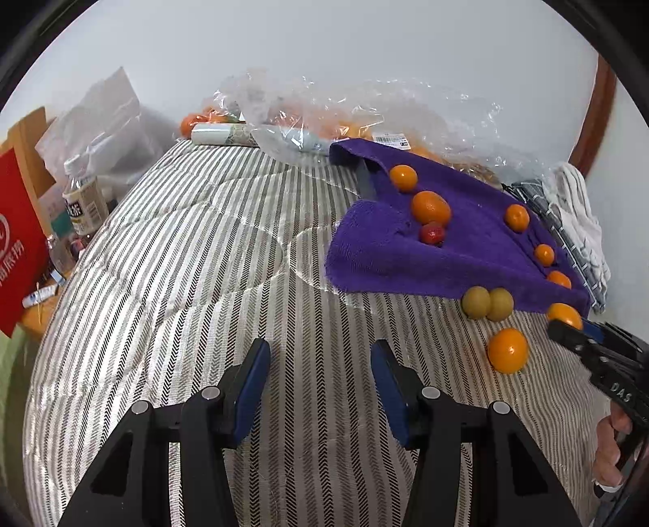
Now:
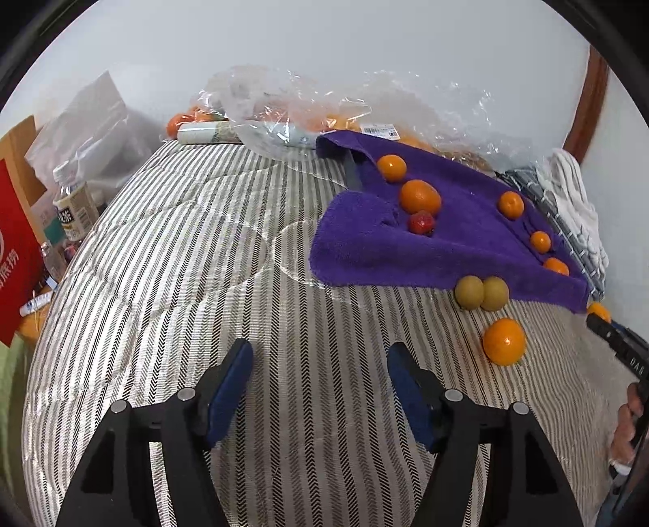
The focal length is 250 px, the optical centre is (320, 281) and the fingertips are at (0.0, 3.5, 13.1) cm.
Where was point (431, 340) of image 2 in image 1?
[439, 347]
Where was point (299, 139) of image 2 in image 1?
[313, 145]
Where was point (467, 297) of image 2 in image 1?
[474, 307]
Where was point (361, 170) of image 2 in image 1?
[374, 179]
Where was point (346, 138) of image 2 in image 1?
[359, 146]
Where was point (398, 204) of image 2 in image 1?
[410, 214]
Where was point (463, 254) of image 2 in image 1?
[471, 266]
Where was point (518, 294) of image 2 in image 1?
[522, 305]
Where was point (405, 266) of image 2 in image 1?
[417, 276]
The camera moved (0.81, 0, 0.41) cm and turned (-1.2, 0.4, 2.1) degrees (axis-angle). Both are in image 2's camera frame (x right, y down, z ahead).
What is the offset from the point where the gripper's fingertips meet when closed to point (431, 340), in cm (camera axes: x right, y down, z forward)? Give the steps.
Match in image 1: (439, 347)
Lens distortion: too large to triangulate
Depth by eye: about 14.2 cm
Right of the camera: about 6.9 cm
Down from the camera: about 3.7 cm
Offset = (right, down, depth) - fingertips = (6.9, 3.7, 14.2) - (0.0, 3.5, 13.1) = (6.9, 0.2, 1.1) cm
Between the fingers? no
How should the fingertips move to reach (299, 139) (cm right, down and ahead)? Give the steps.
Match in image 1: (313, 145)
Lens distortion: too large to triangulate
Depth by eye: about 27.1 cm
Right of the camera: about -2.6 cm
Down from the camera: about -17.4 cm
Offset = (right, down, depth) - fingertips = (-2.6, -17.4, 27.1) - (0.0, 3.5, 13.1) = (-2.6, -20.9, 14.0) cm
Between the fingers? no
